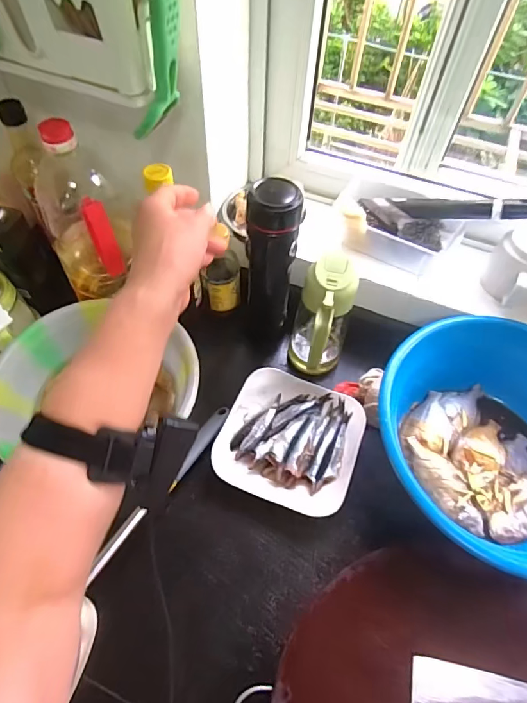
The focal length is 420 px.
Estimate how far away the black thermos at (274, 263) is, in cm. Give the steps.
Opposite edges: (276, 176), (269, 336)
True size across the view ≈ 21.4 cm
Size in pixels = sqrt((276 - 269)^2 + (336 - 176)^2) = 160 px
Distance from the camera = focal length * true size / size in pixels = 420 * 21.4 / 160 = 56.2 cm
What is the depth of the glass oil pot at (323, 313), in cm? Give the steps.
Opposite edges: (340, 250), (307, 375)
True size across the view ≈ 16.5 cm
Size in pixels = sqrt((340 - 307)^2 + (375 - 250)^2) = 129 px
Distance from the camera = focal length * true size / size in pixels = 420 * 16.5 / 129 = 53.7 cm
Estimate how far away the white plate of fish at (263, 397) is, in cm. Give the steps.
Opposite edges: (226, 418), (354, 468)
True size across the view ≈ 17.6 cm
Size in pixels = sqrt((354 - 226)^2 + (468 - 418)^2) = 137 px
Distance from the camera = focal length * true size / size in pixels = 420 * 17.6 / 137 = 54.0 cm
